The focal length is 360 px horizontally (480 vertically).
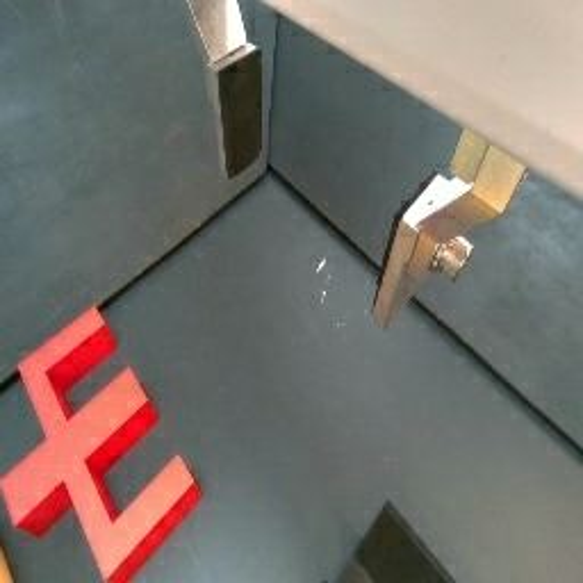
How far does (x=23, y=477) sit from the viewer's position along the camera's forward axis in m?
0.25

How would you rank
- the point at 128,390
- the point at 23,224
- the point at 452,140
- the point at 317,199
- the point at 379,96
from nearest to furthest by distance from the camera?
the point at 128,390, the point at 23,224, the point at 452,140, the point at 379,96, the point at 317,199

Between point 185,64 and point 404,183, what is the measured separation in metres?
0.24

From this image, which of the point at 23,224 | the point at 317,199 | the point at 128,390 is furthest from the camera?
the point at 317,199

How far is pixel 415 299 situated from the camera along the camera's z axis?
0.35 m

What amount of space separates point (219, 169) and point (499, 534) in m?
0.36

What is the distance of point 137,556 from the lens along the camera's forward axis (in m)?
0.23

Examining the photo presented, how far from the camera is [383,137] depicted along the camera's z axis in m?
0.37

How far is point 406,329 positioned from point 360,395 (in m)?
0.07

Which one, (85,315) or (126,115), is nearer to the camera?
(85,315)

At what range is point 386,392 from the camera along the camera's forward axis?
31.0cm

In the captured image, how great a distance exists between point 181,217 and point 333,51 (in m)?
0.22

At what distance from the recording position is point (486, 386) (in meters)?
0.31

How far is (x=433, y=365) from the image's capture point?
32.2 cm

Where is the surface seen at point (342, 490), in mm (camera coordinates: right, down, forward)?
(45, 113, 272)

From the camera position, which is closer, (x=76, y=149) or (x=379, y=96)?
(x=76, y=149)

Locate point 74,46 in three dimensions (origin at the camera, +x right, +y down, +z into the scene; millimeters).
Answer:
(-187, -165, 313)

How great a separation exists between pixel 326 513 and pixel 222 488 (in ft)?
0.26

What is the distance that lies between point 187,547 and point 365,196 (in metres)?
0.29

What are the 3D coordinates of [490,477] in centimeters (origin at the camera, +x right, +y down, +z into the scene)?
(16.2, 10.8, 27.8)

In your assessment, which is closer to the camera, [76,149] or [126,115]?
[76,149]

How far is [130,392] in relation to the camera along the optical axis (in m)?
0.28

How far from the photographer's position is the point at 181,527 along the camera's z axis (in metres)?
0.26
